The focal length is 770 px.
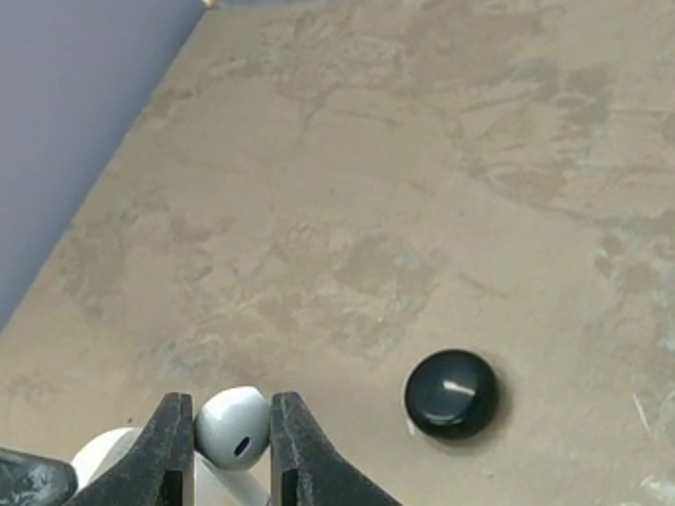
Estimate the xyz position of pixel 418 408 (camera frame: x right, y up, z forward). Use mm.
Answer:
(41, -81, 401)

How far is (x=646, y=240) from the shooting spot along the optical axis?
1.370ft

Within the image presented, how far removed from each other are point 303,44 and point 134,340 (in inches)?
11.36

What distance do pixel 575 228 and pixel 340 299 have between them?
0.144 metres

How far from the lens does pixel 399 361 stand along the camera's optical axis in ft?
1.466

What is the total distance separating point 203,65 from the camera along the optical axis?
738mm

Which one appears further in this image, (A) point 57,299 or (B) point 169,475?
(A) point 57,299

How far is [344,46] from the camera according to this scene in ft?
2.105

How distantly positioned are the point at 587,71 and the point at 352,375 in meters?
0.234

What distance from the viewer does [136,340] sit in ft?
1.865

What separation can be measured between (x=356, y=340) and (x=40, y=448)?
0.888 feet

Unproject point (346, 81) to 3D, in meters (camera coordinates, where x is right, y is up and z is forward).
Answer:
(0.005, 0.131, 0.614)

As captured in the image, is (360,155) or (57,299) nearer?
(360,155)

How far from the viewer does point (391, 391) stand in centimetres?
43.8

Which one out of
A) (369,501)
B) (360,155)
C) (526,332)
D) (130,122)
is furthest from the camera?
(130,122)

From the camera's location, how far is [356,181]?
54.7cm

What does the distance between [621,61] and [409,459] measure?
0.270 metres

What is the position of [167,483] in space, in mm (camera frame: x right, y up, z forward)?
(-22, -30, 95)

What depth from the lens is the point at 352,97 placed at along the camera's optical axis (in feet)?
1.964

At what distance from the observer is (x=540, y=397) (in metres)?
0.396

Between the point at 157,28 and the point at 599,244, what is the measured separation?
544mm

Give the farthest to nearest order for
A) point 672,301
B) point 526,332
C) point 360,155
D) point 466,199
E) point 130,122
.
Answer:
point 130,122 > point 360,155 > point 466,199 > point 526,332 > point 672,301

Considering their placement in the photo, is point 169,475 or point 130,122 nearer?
point 169,475
